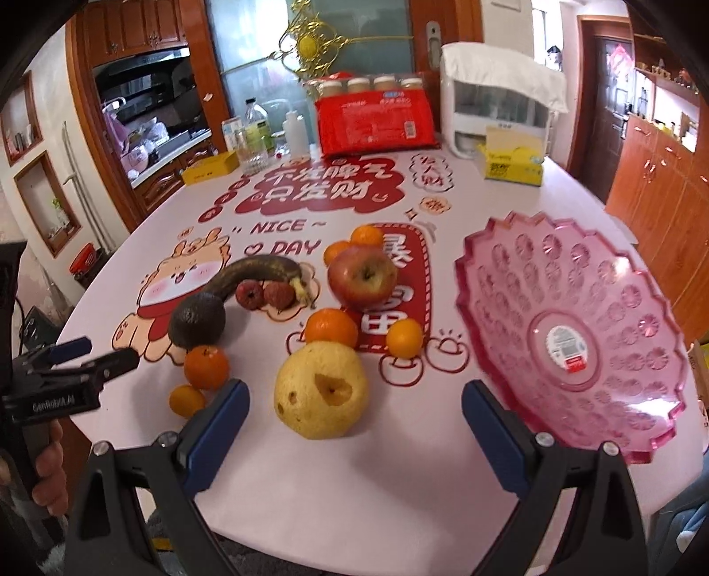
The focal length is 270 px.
[request] Guess how far the empty pink plastic fruit bowl at <572, 328> is from the lens. Roughly is fine. Say it as you would aloud.
[reply] twenty-two centimetres
[request] Teleop here, how wide is the pear at <321, 390> so I can set the jaws? Roughly is fine. Say it as you would aloud.
[reply] six centimetres
[request] From where this photo was taken, how far away is the pear at <321, 390>? Roughly is fine. Say it as you would aloud.
[reply] seventeen centimetres
